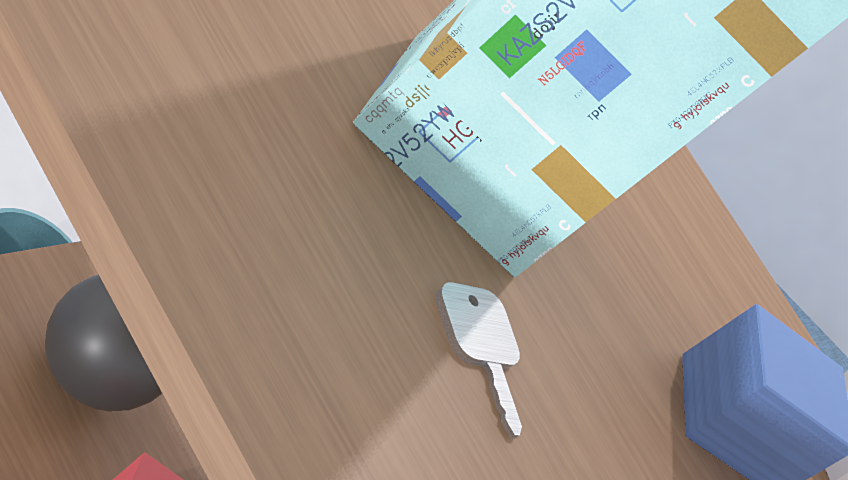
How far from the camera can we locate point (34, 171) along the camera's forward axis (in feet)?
3.553

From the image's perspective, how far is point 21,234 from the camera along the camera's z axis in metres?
0.941

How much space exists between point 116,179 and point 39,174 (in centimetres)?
71.8

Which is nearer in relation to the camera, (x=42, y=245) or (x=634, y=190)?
(x=634, y=190)

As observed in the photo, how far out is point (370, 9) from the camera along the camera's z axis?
520mm

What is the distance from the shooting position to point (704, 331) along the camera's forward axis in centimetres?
54.8

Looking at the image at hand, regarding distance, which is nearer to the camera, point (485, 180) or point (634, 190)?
point (485, 180)

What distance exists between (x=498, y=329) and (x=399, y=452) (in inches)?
2.68

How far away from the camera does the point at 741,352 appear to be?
50.1 cm

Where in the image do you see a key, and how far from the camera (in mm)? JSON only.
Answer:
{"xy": [482, 341], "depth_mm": 452}

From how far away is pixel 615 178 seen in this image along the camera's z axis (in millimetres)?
458

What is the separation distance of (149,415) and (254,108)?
271 millimetres

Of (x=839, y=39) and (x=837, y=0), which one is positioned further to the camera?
(x=839, y=39)

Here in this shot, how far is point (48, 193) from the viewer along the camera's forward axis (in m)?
1.080

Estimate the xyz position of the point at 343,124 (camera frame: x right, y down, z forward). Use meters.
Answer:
(-0.024, -0.035, 0.472)

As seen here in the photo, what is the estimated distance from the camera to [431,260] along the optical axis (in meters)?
0.463

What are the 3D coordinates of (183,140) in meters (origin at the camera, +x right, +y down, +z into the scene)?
(-0.064, -0.027, 0.418)

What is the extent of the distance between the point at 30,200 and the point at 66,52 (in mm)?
681
